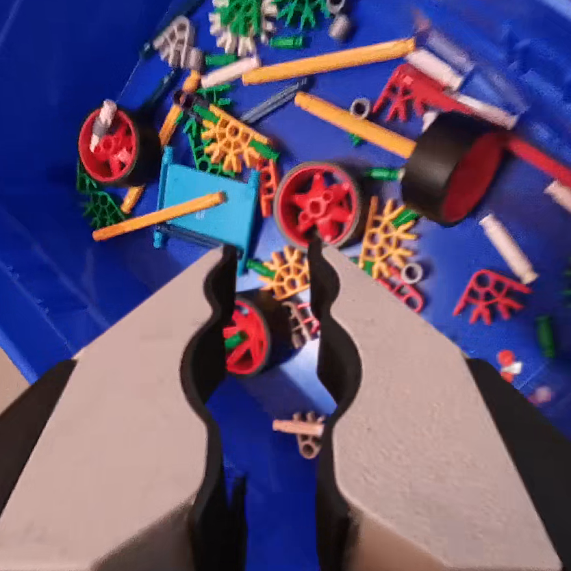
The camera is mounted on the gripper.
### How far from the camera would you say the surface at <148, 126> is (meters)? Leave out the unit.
0.297

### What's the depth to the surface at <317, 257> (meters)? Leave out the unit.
0.126

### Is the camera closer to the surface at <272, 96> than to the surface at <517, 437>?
no

